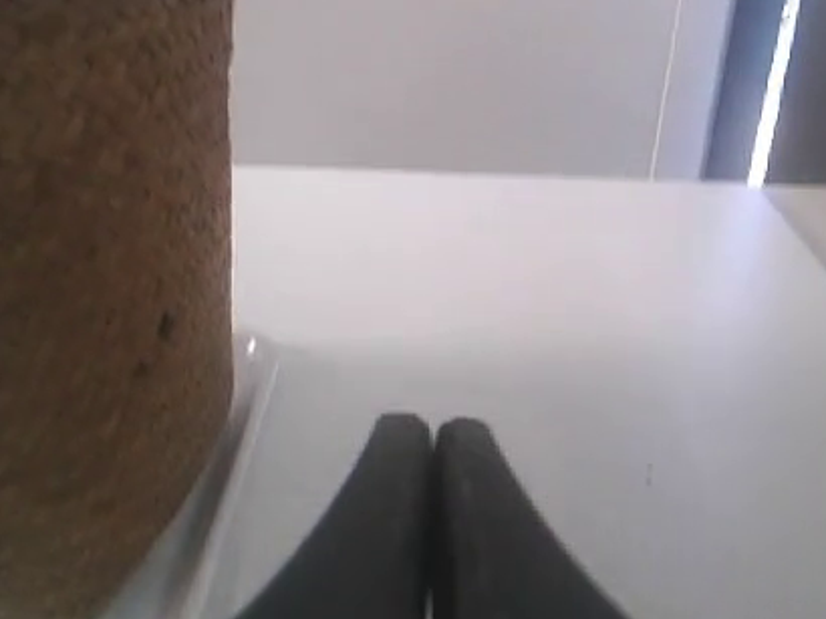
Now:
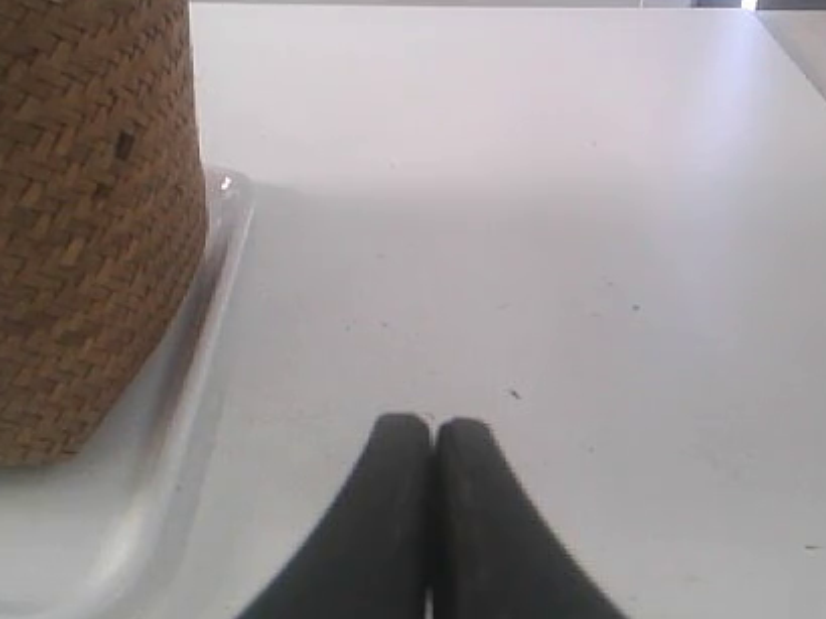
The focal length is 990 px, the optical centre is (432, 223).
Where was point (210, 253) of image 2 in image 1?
[233, 415]
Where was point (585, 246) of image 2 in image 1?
[592, 422]
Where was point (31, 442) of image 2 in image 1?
[55, 608]
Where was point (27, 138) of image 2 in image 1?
[80, 325]
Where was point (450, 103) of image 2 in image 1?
[467, 269]
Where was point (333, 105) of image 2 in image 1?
[356, 266]
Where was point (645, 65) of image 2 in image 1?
[655, 237]
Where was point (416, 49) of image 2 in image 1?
[437, 212]
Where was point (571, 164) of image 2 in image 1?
[581, 336]
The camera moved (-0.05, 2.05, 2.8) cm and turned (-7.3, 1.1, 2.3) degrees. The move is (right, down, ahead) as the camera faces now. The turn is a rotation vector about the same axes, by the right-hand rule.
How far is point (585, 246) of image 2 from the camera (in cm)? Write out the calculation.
In image 1: (592, 422)
Lens distortion: small
Corrected for the turn = (592, 422) rotated by (7.3, -1.1, -2.3) degrees = (575, 287)
Shift in y = 287 - 246 = 41 px
Pixels from centre = 287 - 223 = 64 px
Depth = (focal length * move down - pixels from centre * move ahead) / shift = (990 * 2.05 - 64 * 2.8) / 41 = (2029.5 - 179.2) / 41 = 1850.3 / 41 = 45.1 cm
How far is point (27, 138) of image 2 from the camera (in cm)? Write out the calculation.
In image 1: (80, 325)
Lens distortion: small
Corrected for the turn = (80, 325) rotated by (7.3, -1.1, -2.3) degrees = (62, 213)
Shift in y = 213 - 138 = 75 px
Pixels from centre = 213 - 223 = -10 px
Depth = (focal length * move down - pixels from centre * move ahead) / shift = (990 * 2.05 - (-10) * 2.8) / 75 = (2029.5 - (-28)) / 75 = 2057.5 / 75 = 27.4 cm
